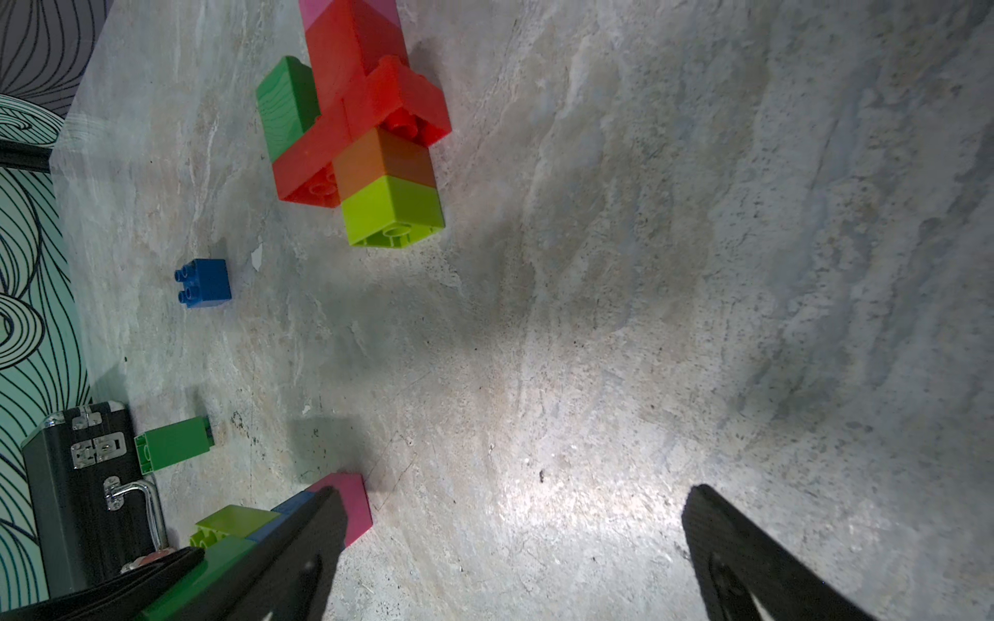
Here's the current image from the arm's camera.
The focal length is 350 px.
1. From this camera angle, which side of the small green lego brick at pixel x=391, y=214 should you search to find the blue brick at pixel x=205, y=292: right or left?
left
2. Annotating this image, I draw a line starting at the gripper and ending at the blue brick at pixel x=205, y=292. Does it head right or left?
left
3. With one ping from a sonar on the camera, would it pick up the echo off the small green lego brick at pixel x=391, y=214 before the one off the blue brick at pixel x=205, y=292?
yes
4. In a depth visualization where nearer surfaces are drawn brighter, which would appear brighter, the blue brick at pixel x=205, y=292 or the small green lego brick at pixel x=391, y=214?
the small green lego brick
